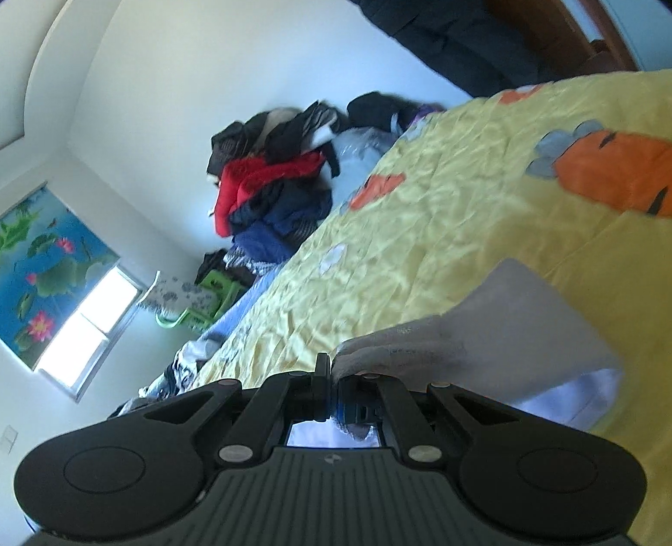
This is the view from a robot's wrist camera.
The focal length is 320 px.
the point at (218, 424) distance from viewpoint: 70 mm.
range to the point at (178, 121): 1949 mm.
camera depth of the point at (199, 510): 37 mm.
the point at (215, 105) camera distance: 1847 mm.
the point at (467, 522) range from camera: 36 mm.
sensor-to-point at (591, 319) distance: 123 mm.
